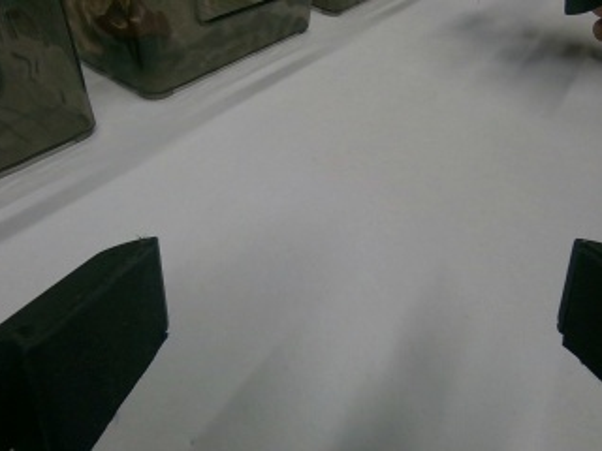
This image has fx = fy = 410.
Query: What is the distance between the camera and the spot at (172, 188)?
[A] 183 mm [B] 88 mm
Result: A
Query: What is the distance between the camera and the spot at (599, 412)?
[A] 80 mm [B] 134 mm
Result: B
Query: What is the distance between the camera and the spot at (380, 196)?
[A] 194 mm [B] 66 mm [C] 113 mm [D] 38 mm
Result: A
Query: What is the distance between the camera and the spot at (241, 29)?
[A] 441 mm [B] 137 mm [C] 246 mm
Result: C
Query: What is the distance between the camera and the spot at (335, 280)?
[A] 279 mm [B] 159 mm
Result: B
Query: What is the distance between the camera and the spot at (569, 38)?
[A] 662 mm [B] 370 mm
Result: B
